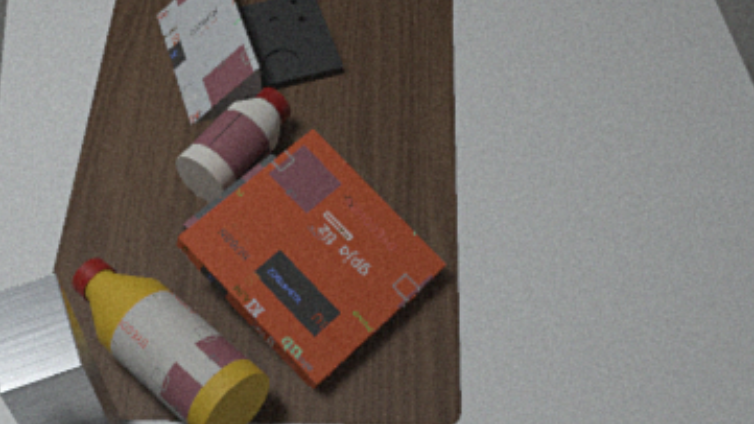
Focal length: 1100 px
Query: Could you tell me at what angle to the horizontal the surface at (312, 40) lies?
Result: approximately 0°
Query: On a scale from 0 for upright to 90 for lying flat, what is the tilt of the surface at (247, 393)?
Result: approximately 0°
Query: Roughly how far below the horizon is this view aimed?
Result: approximately 53°
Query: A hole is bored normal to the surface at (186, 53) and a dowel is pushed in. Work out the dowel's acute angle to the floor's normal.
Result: approximately 36°
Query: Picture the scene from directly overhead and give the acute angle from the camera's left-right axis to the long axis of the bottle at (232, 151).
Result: approximately 56°
